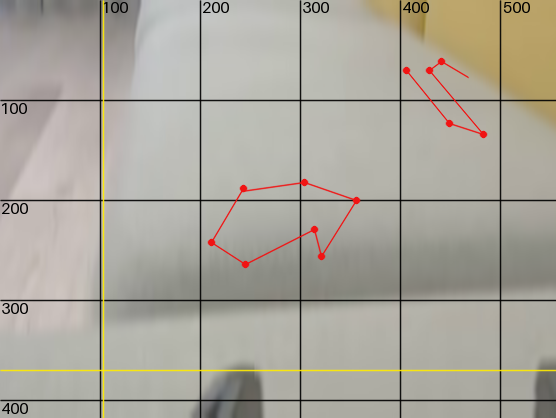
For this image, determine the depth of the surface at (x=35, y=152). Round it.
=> 179 centimetres
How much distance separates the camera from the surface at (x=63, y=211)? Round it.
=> 147 centimetres
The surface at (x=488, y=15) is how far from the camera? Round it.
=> 123 centimetres
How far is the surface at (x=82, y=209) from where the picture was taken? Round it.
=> 149 centimetres
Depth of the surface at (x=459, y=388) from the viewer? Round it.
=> 32 centimetres
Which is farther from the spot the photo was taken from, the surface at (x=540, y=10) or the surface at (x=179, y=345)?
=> the surface at (x=540, y=10)
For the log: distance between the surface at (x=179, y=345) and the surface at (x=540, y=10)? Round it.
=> 88 centimetres
